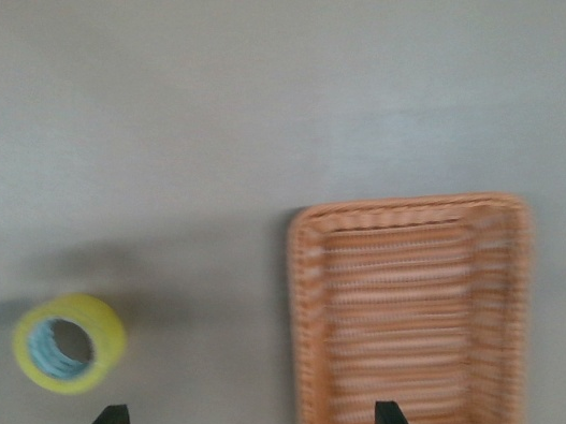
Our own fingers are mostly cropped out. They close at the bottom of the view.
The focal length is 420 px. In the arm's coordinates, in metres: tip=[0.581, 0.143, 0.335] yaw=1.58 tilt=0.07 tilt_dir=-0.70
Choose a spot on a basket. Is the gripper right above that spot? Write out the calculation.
Basket: pixel (305, 354)
Where the gripper would land: (281, 262)
Error right in the image ≈ 0.026 m
Error up in the image ≈ -0.095 m
Image right, in the arm's axes = (cos(yaw), sin(yaw)) = (cos(1.58), sin(1.58)) = (-0.009, 1.000)
Image up, in the arm's axes = (-sin(yaw), cos(yaw)) = (-1.000, -0.009)
Move = error right × image right + error up × image up = 0.026 × (-0.009, 1.000) + (-0.095) × (-1.000, -0.009) = (0.095, 0.027) m
Goal = tip + move = (0.581, 0.143) + (0.095, 0.027) = (0.676, 0.170) m
Length of the move = √(0.095² + 0.027²) = 0.099 m
Lined up (within 0.02 m)? 0.099 ≥ 0.02, so no
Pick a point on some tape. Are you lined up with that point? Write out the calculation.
Tape: pixel (97, 364)
Where the gripper would land: (281, 262)
Error right in the image ≈ -0.206 m
Error up in the image ≈ -0.104 m
Image right, in the arm's axes = (cos(yaw), sin(yaw)) = (cos(1.58), sin(1.58)) = (-0.009, 1.000)
Image up, in the arm's axes = (-sin(yaw), cos(yaw)) = (-1.000, -0.009)
Move = error right × image right + error up × image up = -0.206 × (-0.009, 1.000) + (-0.104) × (-1.000, -0.009) = (0.106, -0.205) m
Goal = tip + move = (0.581, 0.143) + (0.106, -0.205) = (0.687, -0.062) m
Length of the move = √(0.106² + (-0.205)²) = 0.231 m
Lined up (within 0.02 m)? 0.231 ≥ 0.02, so no
